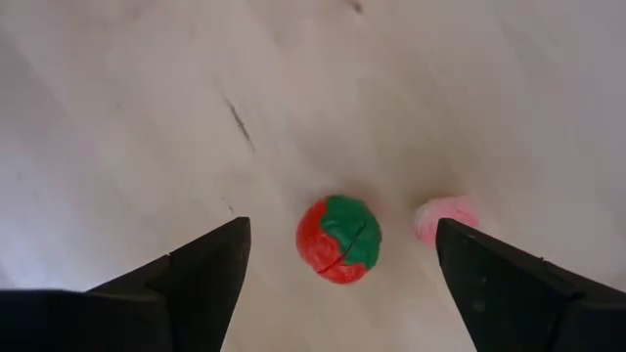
Find the distance between the surface at [16, 182] and the surface at [455, 164]. In inches, please. Reply in plain English.
The surface at [16, 182] and the surface at [455, 164] are 11.3 inches apart.
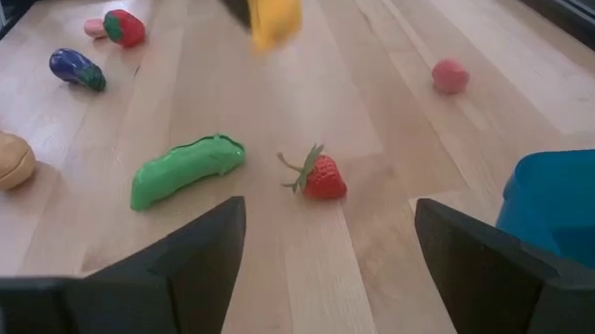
Find the distance between the surface at [107, 200] and the surface at [420, 98]. In inches, please. Reply in plain English.
The surface at [107, 200] and the surface at [420, 98] are 11.5 inches apart.
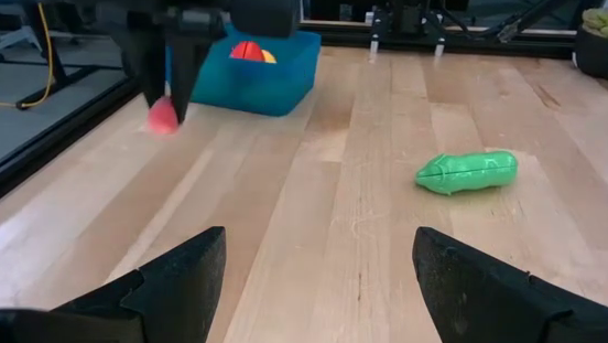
Find the distance between the surface at [418, 52] and the surface at [169, 100]. In inches, please. Reply in plain English.
The surface at [418, 52] and the surface at [169, 100] are 18.8 inches apart.
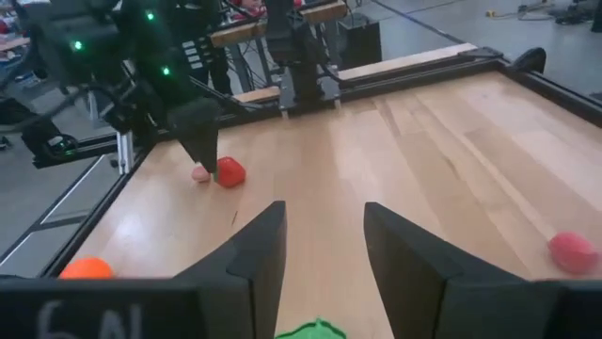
Find the distance between the surface at [537, 217] and the surface at [411, 176]. In inches, please. Reply in plain English.
The surface at [537, 217] and the surface at [411, 176] are 5.5 inches apart.
